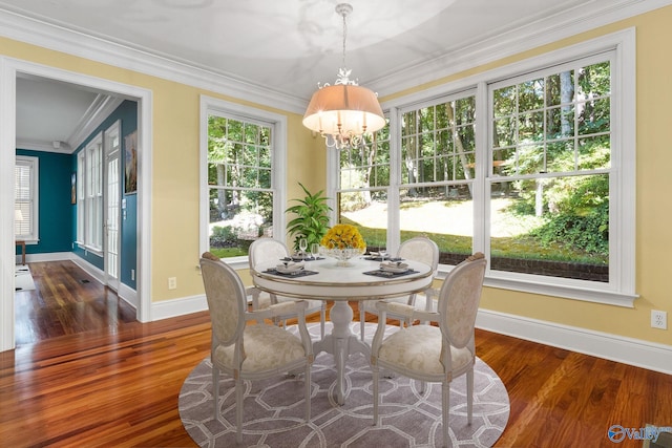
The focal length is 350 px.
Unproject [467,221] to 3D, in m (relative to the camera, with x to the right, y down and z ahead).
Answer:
(1.43, -0.02, 3.75)

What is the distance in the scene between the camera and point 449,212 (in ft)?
12.8

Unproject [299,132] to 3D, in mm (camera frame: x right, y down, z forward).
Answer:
(-540, -1362, 5168)

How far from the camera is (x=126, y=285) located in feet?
15.2

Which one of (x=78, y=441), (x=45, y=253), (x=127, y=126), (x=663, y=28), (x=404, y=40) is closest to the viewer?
(x=78, y=441)

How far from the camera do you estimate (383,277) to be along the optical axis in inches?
80.4

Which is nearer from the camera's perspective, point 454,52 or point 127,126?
point 454,52

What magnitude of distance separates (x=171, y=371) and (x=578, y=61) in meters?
4.15

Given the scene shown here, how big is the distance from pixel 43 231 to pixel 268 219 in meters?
6.81

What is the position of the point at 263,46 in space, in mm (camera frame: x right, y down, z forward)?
(-736, -1789, 3494)

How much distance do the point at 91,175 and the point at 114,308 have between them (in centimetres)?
372

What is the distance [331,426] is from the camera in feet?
6.17

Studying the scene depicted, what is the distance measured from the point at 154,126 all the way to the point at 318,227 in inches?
87.5

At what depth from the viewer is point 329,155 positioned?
16.7 ft

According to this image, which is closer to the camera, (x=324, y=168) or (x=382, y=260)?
(x=382, y=260)

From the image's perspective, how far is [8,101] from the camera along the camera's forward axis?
2.97 meters

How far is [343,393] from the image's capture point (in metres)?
2.17

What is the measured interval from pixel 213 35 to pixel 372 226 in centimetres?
285

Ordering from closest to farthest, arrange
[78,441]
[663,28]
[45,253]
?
[78,441]
[663,28]
[45,253]

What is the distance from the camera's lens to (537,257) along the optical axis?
10.8 ft

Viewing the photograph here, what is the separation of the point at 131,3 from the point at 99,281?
190 inches

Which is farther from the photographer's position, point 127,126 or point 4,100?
point 127,126

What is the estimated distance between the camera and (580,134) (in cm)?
297
